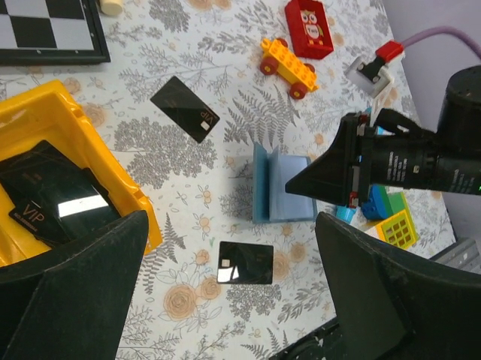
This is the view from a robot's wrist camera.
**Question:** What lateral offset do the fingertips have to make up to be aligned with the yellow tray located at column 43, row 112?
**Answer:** left by 6.9 in

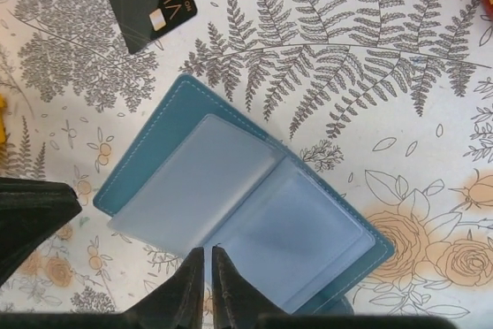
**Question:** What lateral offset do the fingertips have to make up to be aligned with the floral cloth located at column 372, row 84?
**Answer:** right by 3.4 in

